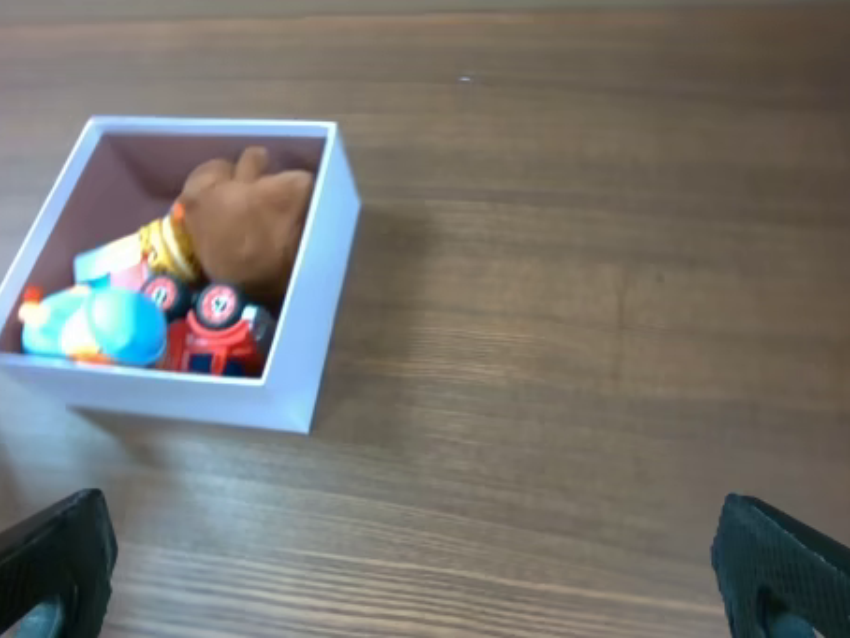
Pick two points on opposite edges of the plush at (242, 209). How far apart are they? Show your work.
Real size ≈ 9.5 cm
Opposite edges: (219, 281), (263, 148)
Apparent size = √((263 - 219)² + (281 - 148)²) = 140 px
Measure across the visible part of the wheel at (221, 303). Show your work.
Real size ≈ 3.0 cm
Opposite edges: (201, 324), (235, 290)
Apparent size = √((235 - 201)² + (324 - 290)²) = 48 px
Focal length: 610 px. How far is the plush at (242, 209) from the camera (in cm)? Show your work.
Depth = focal length × real size / apparent size = 610 × 9.5 / 140 = 41.4 cm
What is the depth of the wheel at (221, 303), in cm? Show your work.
Depth = focal length × real size / apparent size = 610 × 3.0 / 48 = 38.1 cm
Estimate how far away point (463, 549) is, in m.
0.357
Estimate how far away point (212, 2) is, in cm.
62.0
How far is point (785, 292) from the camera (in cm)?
41.1
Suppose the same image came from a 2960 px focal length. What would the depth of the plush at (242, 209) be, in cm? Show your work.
Depth = focal length × real size / apparent size = 2960 × 9.5 / 140 = 200.9 cm
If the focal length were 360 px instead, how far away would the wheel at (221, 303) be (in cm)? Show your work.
Depth = focal length × real size / apparent size = 360 × 3.0 / 48 = 22.5 cm
